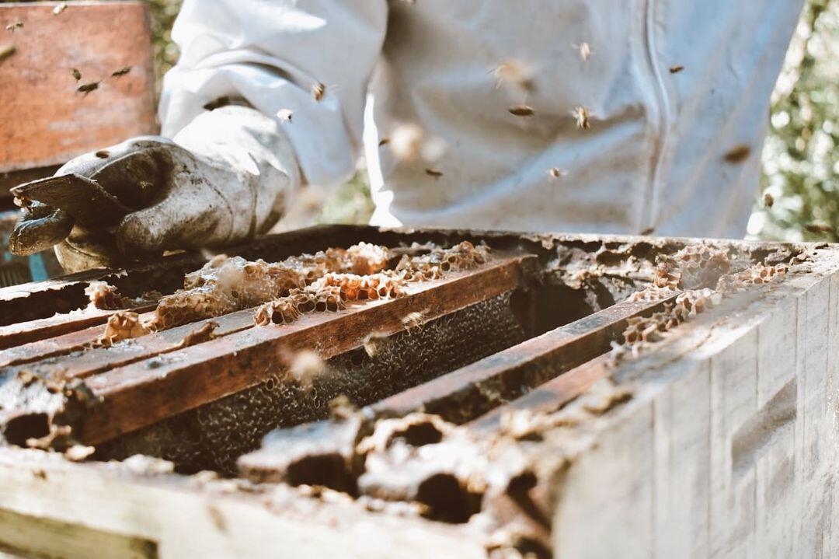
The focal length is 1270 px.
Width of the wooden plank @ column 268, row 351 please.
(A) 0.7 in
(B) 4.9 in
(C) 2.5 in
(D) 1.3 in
D

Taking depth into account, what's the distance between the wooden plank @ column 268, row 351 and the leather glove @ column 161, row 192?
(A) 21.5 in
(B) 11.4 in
B

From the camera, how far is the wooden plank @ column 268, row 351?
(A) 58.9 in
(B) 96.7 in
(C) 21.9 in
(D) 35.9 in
D

